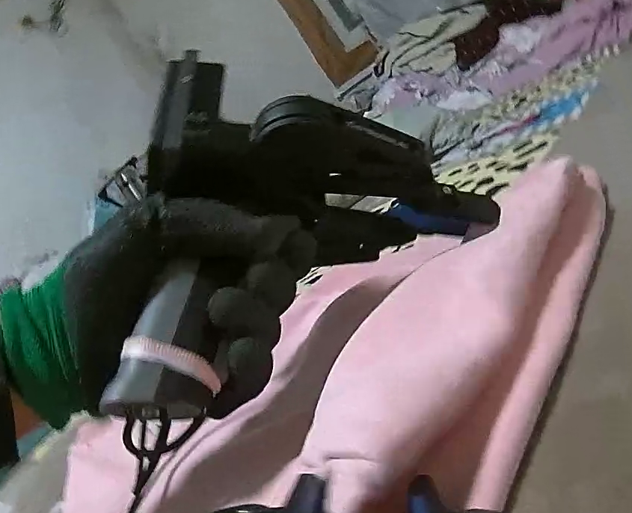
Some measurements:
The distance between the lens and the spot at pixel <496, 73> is 1310 mm.
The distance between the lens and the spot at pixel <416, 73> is 1534 mm.
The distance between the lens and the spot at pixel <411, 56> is 1579 mm.
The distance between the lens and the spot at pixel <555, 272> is 240 mm.
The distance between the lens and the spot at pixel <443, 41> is 1533 mm.
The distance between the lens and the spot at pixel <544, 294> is 225 mm.
